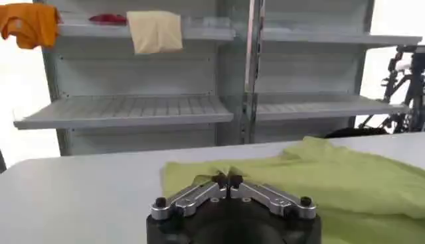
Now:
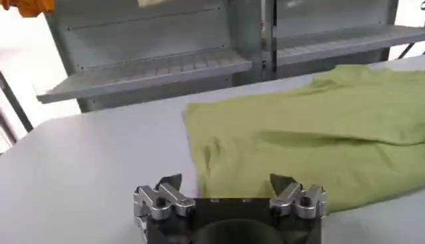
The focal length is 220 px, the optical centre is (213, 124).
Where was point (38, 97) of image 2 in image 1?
[15, 122]
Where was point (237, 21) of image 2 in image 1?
[224, 74]
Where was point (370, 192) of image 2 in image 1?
out of view
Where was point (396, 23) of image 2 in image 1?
[361, 93]
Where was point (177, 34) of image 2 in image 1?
[167, 77]
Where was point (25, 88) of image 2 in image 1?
[1, 106]
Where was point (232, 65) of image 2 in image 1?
[215, 115]
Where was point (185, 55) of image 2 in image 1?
[172, 96]
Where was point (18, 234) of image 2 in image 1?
out of view
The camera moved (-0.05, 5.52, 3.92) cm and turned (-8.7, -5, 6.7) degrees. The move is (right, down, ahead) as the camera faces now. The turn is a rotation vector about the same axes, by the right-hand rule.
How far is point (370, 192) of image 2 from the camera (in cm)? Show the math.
In image 1: out of view, so can't triangulate
Depth by eye: about 20.0 cm
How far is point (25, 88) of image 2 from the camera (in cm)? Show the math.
In image 1: (1, 106)
Lens distortion: small
With the camera's turn undone = (1, 106) rotated by (8.7, 5, -6.7) degrees = (30, 97)
Disparity in y = 97 - 88 = 9 px, too small to triangulate
Depth by eye: about 138.0 cm
